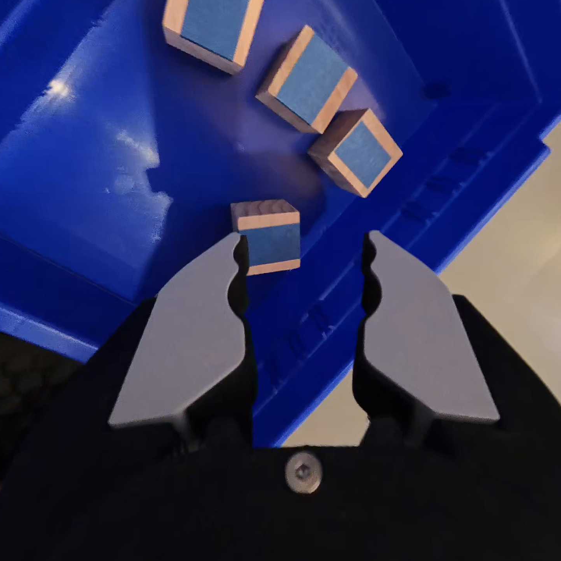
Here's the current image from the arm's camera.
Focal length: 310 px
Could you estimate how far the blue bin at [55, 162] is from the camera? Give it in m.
0.186 metres.
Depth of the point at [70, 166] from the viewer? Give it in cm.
18.8 centimetres.
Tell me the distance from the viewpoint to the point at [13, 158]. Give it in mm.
180 millimetres.
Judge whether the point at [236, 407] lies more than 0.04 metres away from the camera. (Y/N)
Y.
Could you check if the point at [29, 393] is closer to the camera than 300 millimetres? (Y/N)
Y.
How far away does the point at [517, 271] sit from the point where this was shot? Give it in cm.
33.3 centimetres.
